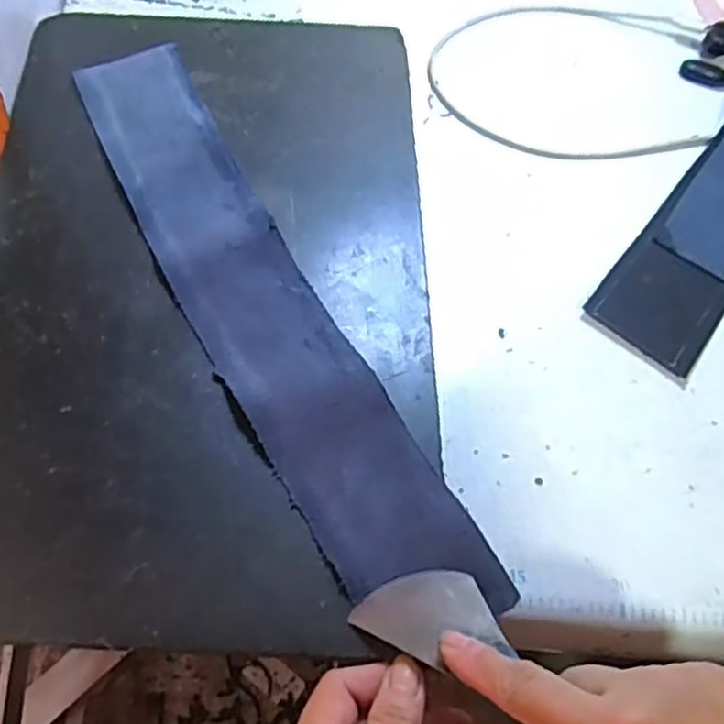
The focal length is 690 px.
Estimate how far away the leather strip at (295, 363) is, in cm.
37.3
